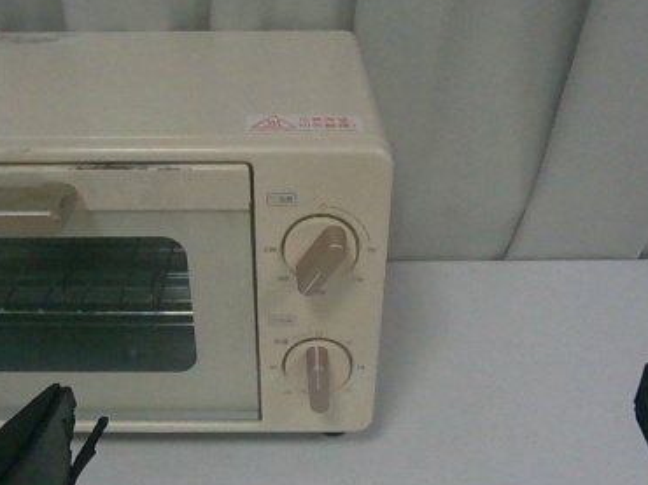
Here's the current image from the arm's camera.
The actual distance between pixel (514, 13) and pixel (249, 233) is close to 0.274 meters.
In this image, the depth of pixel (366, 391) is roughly 0.386 meters.
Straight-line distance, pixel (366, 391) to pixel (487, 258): 0.259 meters.
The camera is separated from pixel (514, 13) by 0.484 meters.
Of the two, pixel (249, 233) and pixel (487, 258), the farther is pixel (487, 258).
